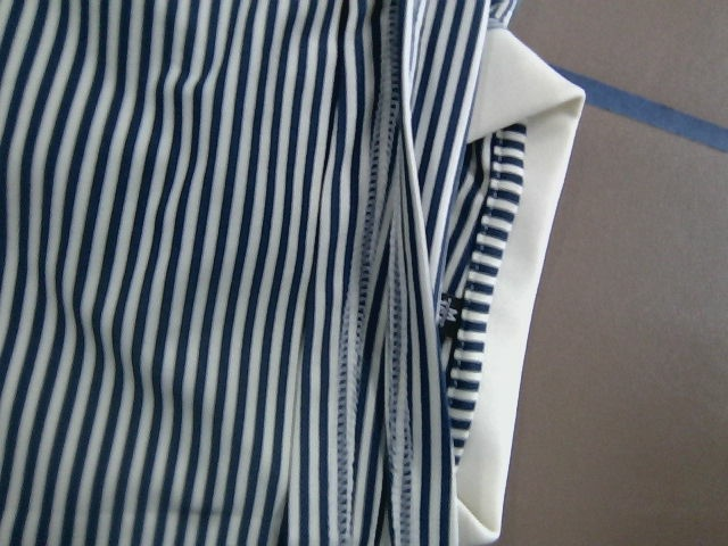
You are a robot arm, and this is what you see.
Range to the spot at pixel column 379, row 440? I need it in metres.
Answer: 0.172 m
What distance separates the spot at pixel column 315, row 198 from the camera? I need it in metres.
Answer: 0.169 m
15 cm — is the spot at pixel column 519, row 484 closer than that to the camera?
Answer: no
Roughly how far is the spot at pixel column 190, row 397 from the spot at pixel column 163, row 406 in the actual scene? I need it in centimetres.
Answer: 0.9 cm
